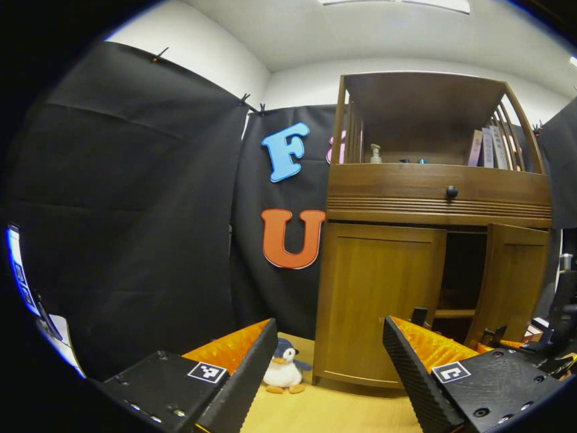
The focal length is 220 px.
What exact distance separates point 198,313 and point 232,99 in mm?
1142

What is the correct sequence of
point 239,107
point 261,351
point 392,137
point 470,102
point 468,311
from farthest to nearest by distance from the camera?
point 239,107 → point 392,137 → point 470,102 → point 468,311 → point 261,351

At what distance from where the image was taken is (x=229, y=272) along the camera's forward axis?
2.979 feet

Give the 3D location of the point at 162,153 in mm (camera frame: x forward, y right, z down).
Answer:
(691, -494, -268)

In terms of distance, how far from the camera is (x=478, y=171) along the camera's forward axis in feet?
0.996

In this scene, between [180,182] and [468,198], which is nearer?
[468,198]

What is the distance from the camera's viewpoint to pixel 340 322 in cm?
42.0

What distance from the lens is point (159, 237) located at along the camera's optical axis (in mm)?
684

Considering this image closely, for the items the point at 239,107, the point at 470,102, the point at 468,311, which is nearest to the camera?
the point at 468,311

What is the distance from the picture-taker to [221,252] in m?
0.890

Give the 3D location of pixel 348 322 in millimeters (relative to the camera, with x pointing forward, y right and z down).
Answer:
(412, 123, 267)

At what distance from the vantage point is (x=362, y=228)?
16.22 inches

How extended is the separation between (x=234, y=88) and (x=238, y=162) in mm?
1058

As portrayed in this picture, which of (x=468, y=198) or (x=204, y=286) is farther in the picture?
(x=204, y=286)

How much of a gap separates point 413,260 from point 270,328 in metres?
0.343

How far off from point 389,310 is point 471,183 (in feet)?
1.146

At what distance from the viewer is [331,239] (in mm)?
442

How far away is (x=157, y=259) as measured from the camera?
669 millimetres

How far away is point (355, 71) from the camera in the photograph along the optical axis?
4.698 feet

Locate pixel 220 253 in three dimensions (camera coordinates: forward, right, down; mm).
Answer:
(887, -297, 173)

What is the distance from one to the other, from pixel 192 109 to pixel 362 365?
1172 mm

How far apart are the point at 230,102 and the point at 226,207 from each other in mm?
612

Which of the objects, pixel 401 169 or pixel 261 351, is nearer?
pixel 261 351
